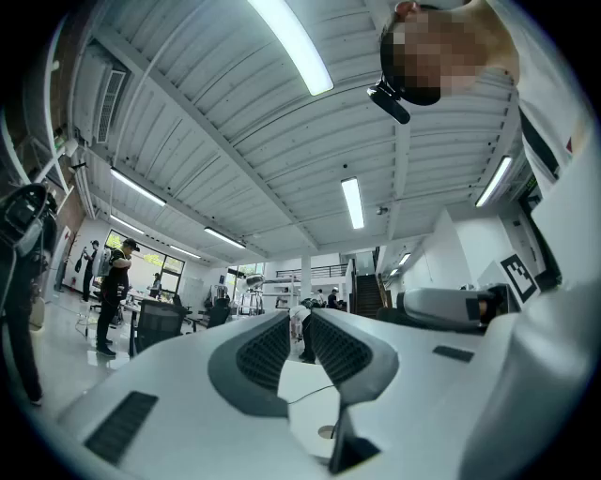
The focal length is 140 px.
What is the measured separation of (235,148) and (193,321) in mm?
2831

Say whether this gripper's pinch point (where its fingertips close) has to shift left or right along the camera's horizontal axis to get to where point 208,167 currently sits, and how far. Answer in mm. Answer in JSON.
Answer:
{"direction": "left", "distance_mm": 1484}

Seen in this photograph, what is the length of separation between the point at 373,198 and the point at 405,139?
51.31 inches

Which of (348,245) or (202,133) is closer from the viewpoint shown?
(202,133)

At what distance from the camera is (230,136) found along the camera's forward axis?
4.872 ft

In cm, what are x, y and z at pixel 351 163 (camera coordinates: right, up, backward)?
(74.5, 113.6, -188.5)

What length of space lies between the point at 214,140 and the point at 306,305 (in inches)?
128.98

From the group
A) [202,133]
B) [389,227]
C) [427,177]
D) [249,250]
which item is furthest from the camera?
[249,250]

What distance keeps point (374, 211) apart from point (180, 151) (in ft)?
12.141

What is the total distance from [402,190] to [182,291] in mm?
7128

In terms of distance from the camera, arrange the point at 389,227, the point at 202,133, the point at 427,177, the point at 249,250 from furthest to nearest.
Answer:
the point at 249,250 → the point at 389,227 → the point at 427,177 → the point at 202,133

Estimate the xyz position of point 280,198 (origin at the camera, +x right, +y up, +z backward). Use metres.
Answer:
(-0.392, 0.791, -2.589)

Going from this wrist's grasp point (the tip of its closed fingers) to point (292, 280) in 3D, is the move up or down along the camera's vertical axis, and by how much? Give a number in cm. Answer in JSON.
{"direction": "down", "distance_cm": 101.9}

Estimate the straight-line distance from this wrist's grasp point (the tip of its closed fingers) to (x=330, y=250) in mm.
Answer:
4175

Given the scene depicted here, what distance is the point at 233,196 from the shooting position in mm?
2493

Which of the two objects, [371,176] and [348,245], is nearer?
[371,176]

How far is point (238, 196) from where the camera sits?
2505 millimetres

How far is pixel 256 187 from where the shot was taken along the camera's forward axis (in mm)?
2064

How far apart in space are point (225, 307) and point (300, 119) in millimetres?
3037

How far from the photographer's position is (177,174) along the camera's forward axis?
188.7 centimetres

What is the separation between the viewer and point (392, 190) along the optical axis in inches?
90.14

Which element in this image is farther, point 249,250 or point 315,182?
point 249,250

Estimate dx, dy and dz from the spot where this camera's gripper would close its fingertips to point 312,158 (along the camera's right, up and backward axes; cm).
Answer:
(14.9, 121.3, -174.2)

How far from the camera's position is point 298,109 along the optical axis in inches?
49.24

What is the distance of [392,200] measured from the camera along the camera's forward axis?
234.8 centimetres

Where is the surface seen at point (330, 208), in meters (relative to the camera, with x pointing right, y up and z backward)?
(0.594, 0.653, -2.847)

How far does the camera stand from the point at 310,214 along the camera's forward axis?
3.028 meters
